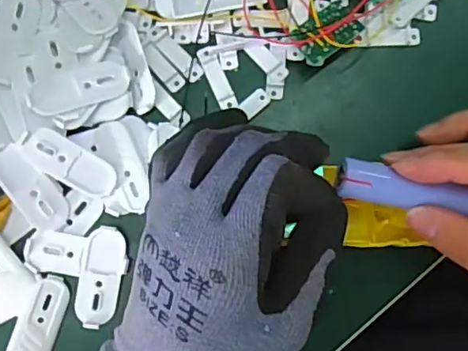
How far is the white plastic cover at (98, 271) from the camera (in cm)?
27.3
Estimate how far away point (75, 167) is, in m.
0.27
